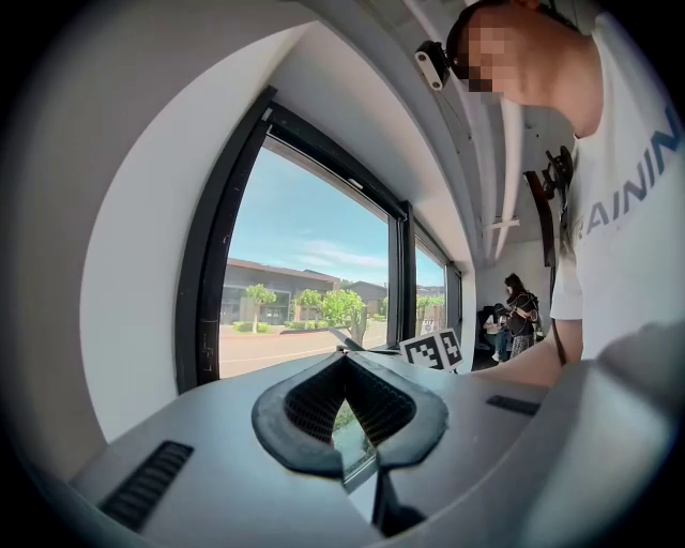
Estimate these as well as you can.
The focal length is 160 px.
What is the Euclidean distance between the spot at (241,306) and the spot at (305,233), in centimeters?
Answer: 31.1 cm
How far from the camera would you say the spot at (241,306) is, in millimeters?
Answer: 388 mm
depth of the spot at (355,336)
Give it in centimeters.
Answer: 69.1 cm
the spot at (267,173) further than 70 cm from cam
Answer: No
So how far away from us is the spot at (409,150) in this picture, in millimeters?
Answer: 570 mm
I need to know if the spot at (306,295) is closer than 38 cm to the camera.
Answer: No
